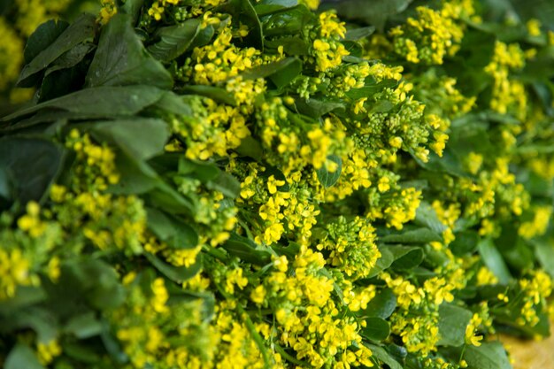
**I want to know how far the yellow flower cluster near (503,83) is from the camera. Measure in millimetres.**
Maybe 945 mm.

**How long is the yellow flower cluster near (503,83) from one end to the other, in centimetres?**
around 8.1 cm

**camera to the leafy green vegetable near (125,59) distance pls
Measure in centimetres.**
Roughly 69.0 cm from the viewpoint.

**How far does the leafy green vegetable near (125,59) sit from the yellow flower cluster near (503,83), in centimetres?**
About 44.0 cm, straight-line.

